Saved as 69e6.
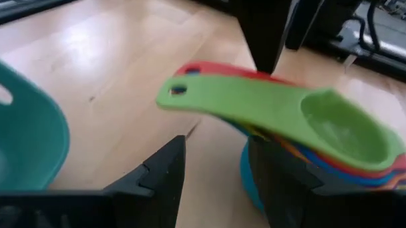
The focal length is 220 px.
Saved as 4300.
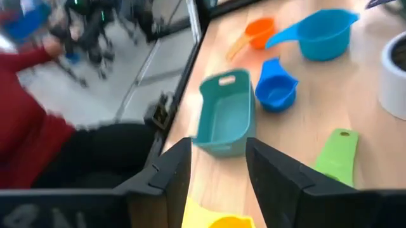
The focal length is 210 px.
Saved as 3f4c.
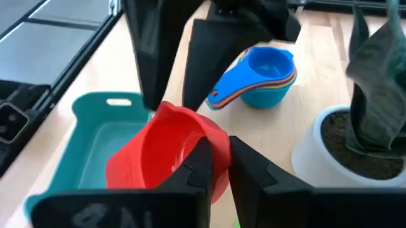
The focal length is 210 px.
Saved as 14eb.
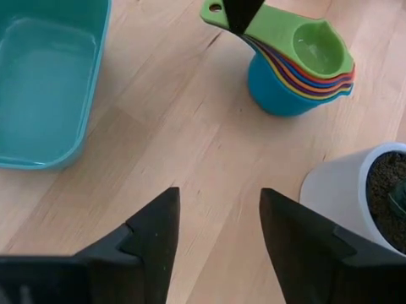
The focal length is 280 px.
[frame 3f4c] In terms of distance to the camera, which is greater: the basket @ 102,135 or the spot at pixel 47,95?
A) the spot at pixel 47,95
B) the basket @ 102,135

A

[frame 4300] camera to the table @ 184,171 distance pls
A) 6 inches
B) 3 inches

B

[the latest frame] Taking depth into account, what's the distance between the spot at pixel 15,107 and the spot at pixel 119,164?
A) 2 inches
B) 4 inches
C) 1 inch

B

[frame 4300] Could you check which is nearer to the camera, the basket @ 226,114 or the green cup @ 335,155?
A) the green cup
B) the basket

A

